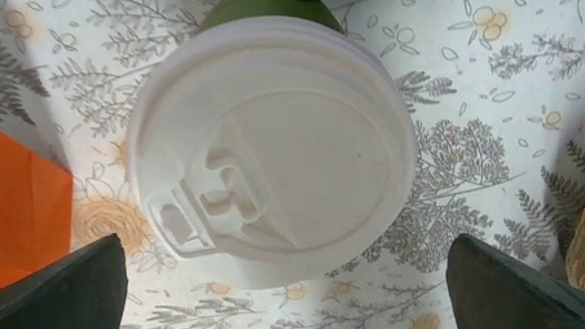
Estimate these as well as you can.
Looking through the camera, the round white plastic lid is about 0.158 meters away.
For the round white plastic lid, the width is 0.083 meters.
